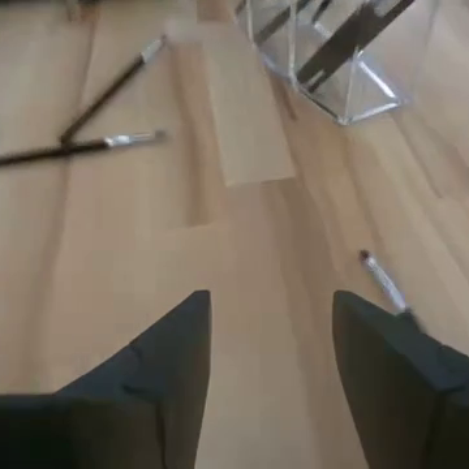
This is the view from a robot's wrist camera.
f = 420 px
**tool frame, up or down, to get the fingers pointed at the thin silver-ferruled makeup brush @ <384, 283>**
down

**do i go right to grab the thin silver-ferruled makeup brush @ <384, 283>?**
yes

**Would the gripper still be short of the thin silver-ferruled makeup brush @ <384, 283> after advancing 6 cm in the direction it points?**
yes

